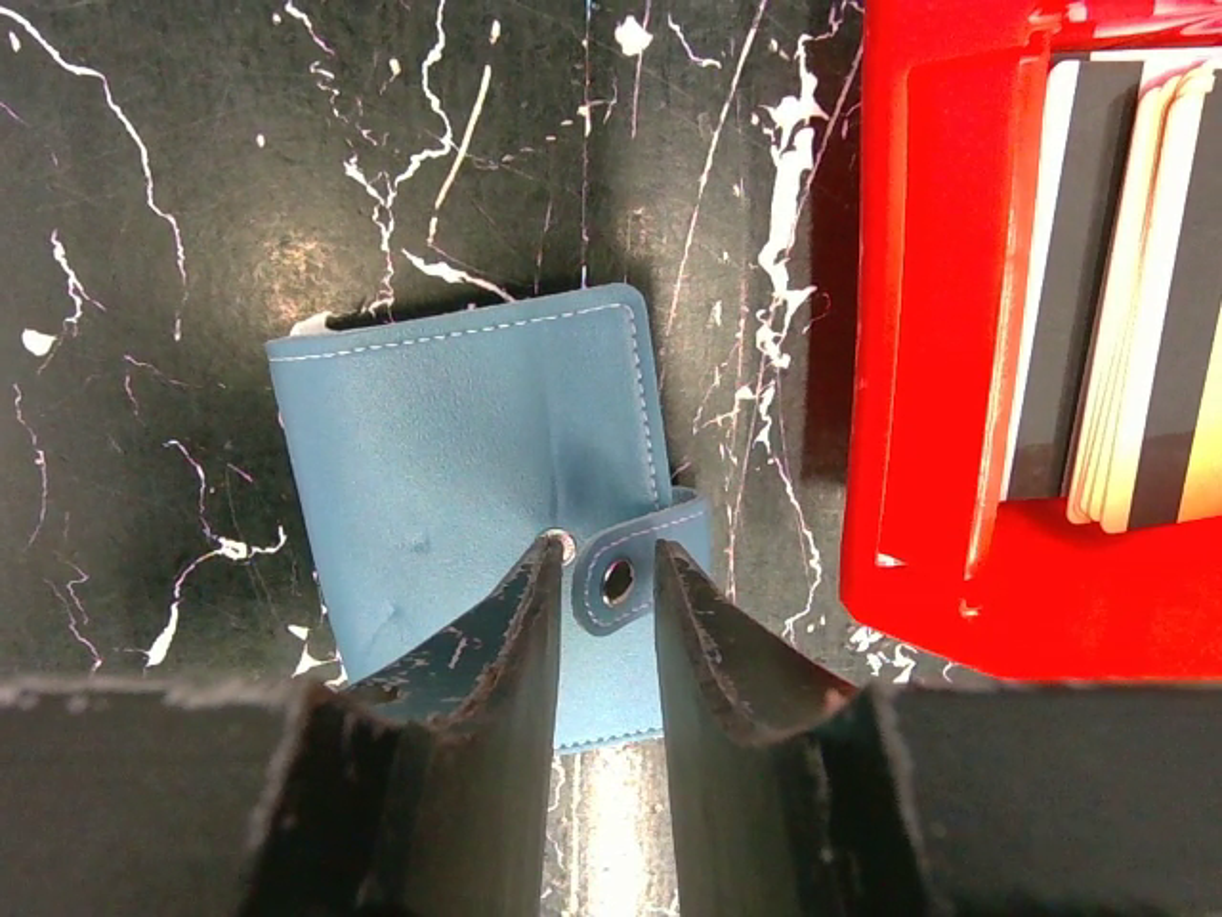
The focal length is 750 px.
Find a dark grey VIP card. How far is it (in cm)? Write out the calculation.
Pixel: (1104, 86)
Opposite edges: (1021, 498), (1100, 62)
Span in the image = sqrt((1100 - 1021)^2 + (498 - 62)^2) = 443 px
True span ≈ 8.4 cm
Distance = focal length * true span / span in the image = 750 * 8.4 / 443 = 14.2 cm
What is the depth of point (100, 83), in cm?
13.9
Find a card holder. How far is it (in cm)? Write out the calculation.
Pixel: (451, 438)
Opposite edges: (315, 565), (694, 494)
Span in the image = sqrt((694 - 315)^2 + (565 - 494)^2) = 386 px
True span ≈ 8.3 cm
Distance = focal length * true span / span in the image = 750 * 8.3 / 386 = 16.1 cm
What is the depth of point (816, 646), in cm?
19.5
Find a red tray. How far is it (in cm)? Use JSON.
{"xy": [1024, 593], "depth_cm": 14.6}
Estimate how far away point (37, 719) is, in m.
0.034
